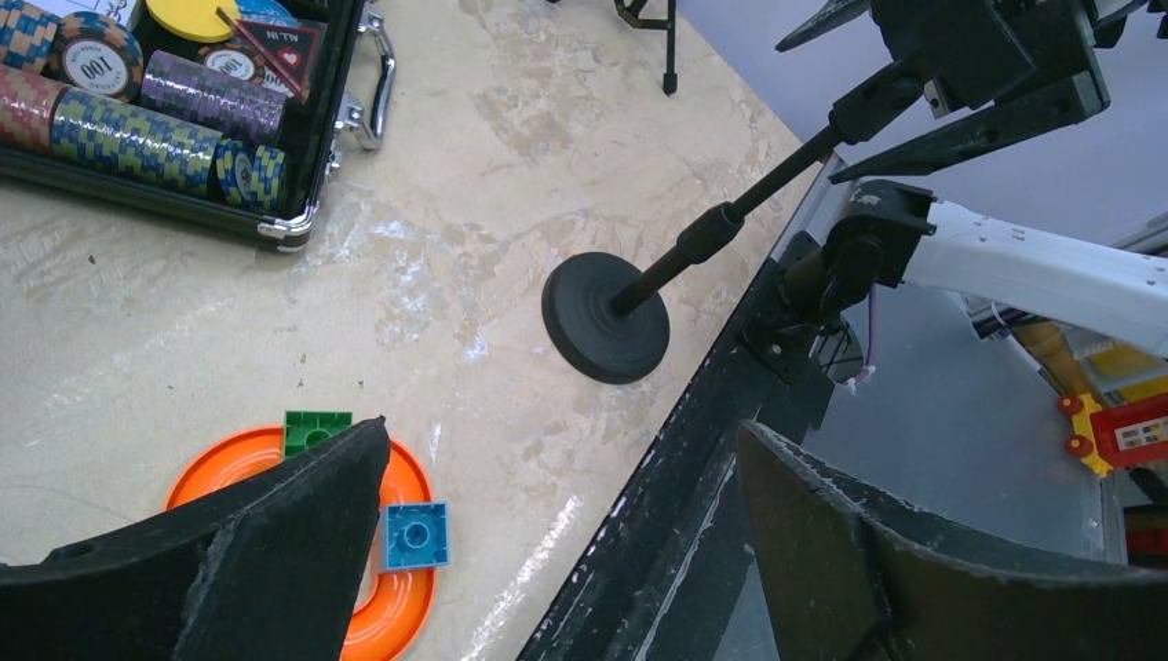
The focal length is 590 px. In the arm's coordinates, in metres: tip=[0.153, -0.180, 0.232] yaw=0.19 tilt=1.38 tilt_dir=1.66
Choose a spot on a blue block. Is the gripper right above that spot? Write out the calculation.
Blue block: at (415, 530)
Where the gripper would land: (392, 549)
Error right in the picture ≈ 0.011 m
Error up in the picture ≈ 0.010 m
Picture right, in the arm's axes = (cos(yaw), sin(yaw)) = (cos(0.19), sin(0.19)) = (0.982, 0.189)
Picture up, in the arm's axes = (-sin(yaw), cos(yaw)) = (-0.189, 0.982)
Move = error right × picture right + error up × picture up = 0.011 × (0.982, 0.189) + 0.010 × (-0.189, 0.982) = (0.009, 0.012) m
New position = tip + move = (0.153, -0.180) + (0.009, 0.012) = (0.162, -0.168) m
Length of the move = √(0.009² + 0.012²) = 0.015 m
Lined up (within 0.02 m)? 0.015 < 0.02, so yes
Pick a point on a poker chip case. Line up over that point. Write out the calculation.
Poker chip case: at (334, 116)
Where the gripper would land: (392, 549)
Error right in the picture ≈ -0.082 m
Error up in the picture ≈ 0.254 m
Picture right, in the arm's axes = (cos(yaw), sin(yaw)) = (cos(0.19), sin(0.19)) = (0.982, 0.189)
Picture up, in the arm's axes = (-sin(yaw), cos(yaw)) = (-0.189, 0.982)
Move = error right × picture right + error up × picture up = -0.082 × (0.982, 0.189) + 0.254 × (-0.189, 0.982) = (-0.129, 0.234) m
New position = tip + move = (0.153, -0.180) + (-0.129, 0.234) = (0.024, 0.054) m
Length of the move = √((-0.129)² + 0.234²) = 0.267 m
Lined up before the move (within 0.02 m)? 0.267 ≥ 0.02, so no
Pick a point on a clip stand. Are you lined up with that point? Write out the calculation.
Clip stand: at (606, 317)
Where the gripper would land: (392, 549)
Error right in the picture ≈ 0.134 m
Error up in the picture ≈ 0.182 m
Picture right, in the arm's axes = (cos(yaw), sin(yaw)) = (cos(0.19), sin(0.19)) = (0.982, 0.189)
Picture up, in the arm's axes = (-sin(yaw), cos(yaw)) = (-0.189, 0.982)
Move = error right × picture right + error up × picture up = 0.134 × (0.982, 0.189) + 0.182 × (-0.189, 0.982) = (0.097, 0.204) m
New position = tip + move = (0.153, -0.180) + (0.097, 0.204) = (0.250, 0.024) m
Length of the move = √(0.097² + 0.204²) = 0.226 m
Lined up (within 0.02 m)? 0.226 ≥ 0.02, so no
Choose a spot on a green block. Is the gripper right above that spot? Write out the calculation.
Green block: at (310, 426)
Where the gripper would land: (392, 549)
Error right in the picture ≈ -0.049 m
Error up in the picture ≈ 0.056 m
Picture right, in the arm's axes = (cos(yaw), sin(yaw)) = (cos(0.19), sin(0.19)) = (0.982, 0.189)
Picture up, in the arm's axes = (-sin(yaw), cos(yaw)) = (-0.189, 0.982)
Move = error right × picture right + error up × picture up = -0.049 × (0.982, 0.189) + 0.056 × (-0.189, 0.982) = (-0.059, 0.046) m
New position = tip + move = (0.153, -0.180) + (-0.059, 0.046) = (0.094, -0.134) m
Length of the move = √((-0.059)² + 0.046²) = 0.075 m
Lined up (within 0.02 m)? 0.075 ≥ 0.02, so no
